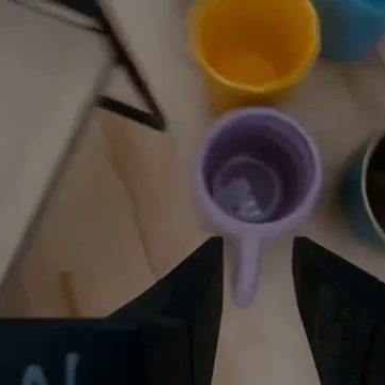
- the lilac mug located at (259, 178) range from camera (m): 0.30
